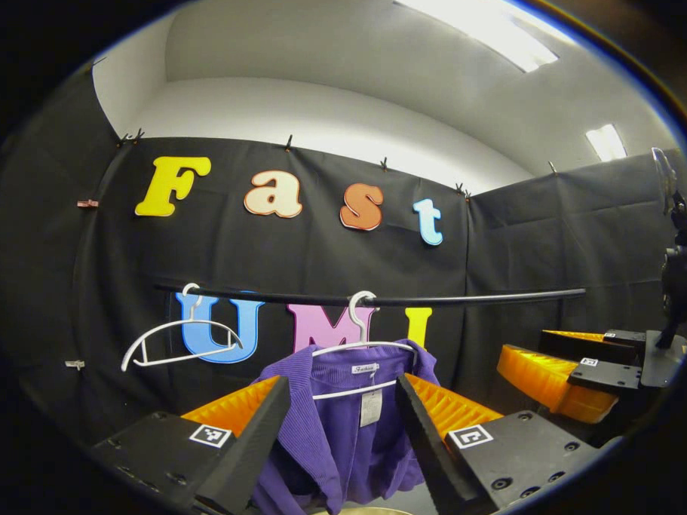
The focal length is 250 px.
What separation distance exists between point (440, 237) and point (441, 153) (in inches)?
46.41

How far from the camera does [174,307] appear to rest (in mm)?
711

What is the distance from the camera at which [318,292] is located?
89.8cm

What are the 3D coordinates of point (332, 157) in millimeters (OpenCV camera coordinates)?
(-55, -558, 1088)

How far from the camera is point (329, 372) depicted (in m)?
0.343

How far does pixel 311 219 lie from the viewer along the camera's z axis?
963mm

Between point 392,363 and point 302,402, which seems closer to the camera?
point 302,402

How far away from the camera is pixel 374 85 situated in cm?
167.9

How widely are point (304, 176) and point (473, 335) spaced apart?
1199mm

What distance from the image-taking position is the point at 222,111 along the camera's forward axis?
130.8 cm

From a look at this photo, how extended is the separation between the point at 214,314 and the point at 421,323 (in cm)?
87.2

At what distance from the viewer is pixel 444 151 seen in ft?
5.966

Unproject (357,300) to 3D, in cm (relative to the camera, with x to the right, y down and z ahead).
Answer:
(2.2, 7.6, 36.8)

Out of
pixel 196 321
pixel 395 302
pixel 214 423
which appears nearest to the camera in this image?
pixel 214 423

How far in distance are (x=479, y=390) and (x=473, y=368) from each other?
0.143 meters

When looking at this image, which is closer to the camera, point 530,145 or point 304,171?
point 304,171

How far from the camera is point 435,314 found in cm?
106.3

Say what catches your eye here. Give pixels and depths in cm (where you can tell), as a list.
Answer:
- black rail (390, 300): 36.2 cm
- bare white hanger (179, 346)
